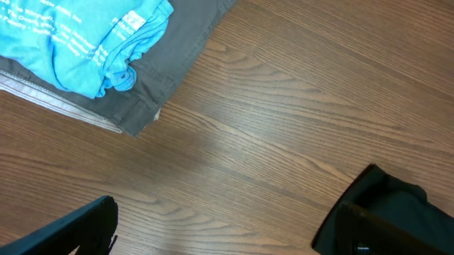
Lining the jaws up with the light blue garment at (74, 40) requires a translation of 18 cm to the left and 5 cm up.
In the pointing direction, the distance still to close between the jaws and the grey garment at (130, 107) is 21 cm.
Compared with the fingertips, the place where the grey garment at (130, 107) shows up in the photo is higher.
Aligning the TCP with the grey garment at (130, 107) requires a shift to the left.
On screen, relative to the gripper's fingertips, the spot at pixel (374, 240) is lower.
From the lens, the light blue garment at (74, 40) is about 28 cm away.
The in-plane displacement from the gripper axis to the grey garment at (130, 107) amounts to 13 cm to the left and 4 cm down.
